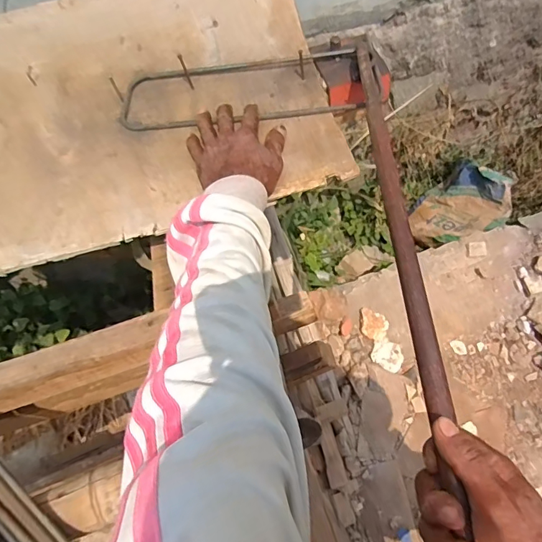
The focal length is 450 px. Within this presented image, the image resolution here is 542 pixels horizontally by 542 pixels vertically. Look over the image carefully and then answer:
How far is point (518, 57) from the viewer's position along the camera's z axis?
64.95 inches

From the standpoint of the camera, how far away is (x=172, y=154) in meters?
0.576

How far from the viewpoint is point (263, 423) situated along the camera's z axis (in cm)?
27.5

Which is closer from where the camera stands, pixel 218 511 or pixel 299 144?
pixel 218 511

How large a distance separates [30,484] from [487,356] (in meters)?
1.222

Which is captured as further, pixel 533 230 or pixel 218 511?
pixel 533 230

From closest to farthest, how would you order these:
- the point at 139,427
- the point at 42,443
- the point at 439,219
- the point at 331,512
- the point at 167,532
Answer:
1. the point at 167,532
2. the point at 139,427
3. the point at 331,512
4. the point at 42,443
5. the point at 439,219

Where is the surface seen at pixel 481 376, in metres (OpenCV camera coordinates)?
(0.652, 0.322, 1.338)

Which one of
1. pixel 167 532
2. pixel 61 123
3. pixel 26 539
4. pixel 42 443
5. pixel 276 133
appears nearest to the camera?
pixel 167 532

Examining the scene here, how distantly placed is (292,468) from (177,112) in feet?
1.621

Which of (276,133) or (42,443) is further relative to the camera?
(42,443)

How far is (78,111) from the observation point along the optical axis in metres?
0.635

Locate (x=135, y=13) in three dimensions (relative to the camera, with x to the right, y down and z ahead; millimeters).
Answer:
(-213, -413, 716)

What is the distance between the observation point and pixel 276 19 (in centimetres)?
66.5

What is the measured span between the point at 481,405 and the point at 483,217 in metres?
0.896

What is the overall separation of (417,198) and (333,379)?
1.167 meters

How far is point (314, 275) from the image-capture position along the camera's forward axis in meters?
1.982

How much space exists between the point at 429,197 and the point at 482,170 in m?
0.285

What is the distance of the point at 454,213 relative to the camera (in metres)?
1.979

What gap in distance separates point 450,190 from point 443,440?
6.122 ft

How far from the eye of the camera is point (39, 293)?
6.225 feet

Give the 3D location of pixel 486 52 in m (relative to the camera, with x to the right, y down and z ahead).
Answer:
(0.832, -0.841, 1.599)

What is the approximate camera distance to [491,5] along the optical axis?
1506mm
